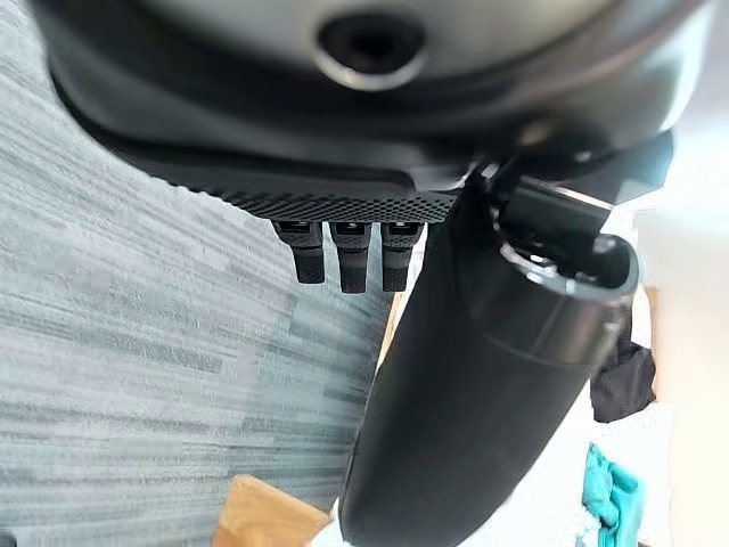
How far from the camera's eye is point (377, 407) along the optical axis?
77 mm

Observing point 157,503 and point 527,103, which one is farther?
point 157,503

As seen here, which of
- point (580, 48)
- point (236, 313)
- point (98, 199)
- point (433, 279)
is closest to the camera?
point (580, 48)

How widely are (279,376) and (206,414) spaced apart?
0.198 meters

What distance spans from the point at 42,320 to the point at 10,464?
222 millimetres

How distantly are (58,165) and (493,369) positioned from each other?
74.3cm

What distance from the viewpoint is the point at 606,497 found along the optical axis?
521 mm

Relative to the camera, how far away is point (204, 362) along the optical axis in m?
0.754

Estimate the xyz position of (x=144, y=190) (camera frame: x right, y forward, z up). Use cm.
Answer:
(-43.8, 63.6, 17.7)

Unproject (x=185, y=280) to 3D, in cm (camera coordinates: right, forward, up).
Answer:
(-40.3, 70.8, 1.3)

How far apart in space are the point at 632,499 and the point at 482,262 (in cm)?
67.9

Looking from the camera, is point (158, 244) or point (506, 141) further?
point (158, 244)

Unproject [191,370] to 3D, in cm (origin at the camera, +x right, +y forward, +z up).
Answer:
(-40.3, 73.4, -17.8)

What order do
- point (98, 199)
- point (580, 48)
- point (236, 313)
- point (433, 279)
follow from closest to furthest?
point (580, 48) → point (433, 279) → point (98, 199) → point (236, 313)

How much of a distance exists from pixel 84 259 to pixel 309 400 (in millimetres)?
647

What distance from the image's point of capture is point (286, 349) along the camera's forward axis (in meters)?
0.932

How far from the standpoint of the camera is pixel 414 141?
0.052 meters

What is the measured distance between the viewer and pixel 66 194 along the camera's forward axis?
550mm

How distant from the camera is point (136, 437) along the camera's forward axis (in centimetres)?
65.5

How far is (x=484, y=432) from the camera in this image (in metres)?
0.063

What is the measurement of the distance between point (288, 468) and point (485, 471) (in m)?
1.056

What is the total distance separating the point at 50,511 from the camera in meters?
0.551

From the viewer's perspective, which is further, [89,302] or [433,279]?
[89,302]
